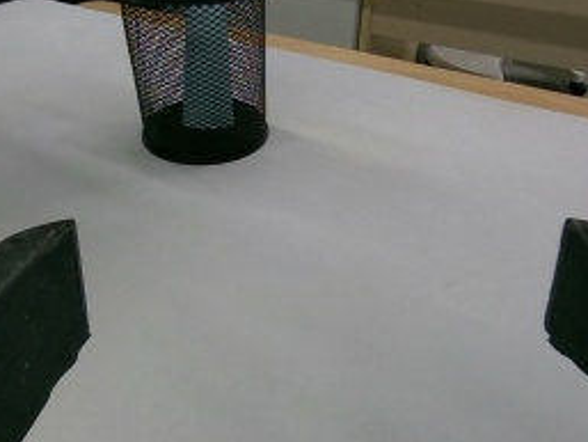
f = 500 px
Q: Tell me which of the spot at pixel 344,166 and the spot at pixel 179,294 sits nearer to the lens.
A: the spot at pixel 179,294
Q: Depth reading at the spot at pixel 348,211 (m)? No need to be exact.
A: 0.26 meters
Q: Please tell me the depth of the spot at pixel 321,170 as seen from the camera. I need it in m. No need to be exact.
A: 0.30 meters
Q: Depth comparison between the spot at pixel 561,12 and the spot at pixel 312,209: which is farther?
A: the spot at pixel 561,12
